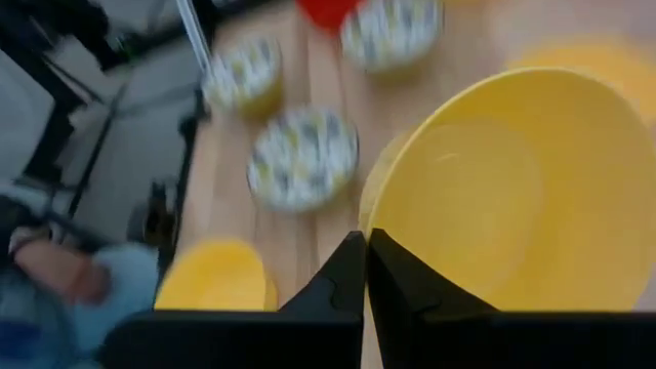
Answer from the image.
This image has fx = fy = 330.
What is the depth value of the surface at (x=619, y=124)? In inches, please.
Maybe 4.8 in.
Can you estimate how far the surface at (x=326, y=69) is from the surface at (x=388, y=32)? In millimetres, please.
It comes to 96 mm.
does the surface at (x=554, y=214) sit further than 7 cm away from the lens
Yes.
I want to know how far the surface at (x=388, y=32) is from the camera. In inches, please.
16.6 in from the camera.
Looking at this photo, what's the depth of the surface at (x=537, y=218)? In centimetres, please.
About 14.7 cm from the camera.
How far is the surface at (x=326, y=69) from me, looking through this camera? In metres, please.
0.460 m.
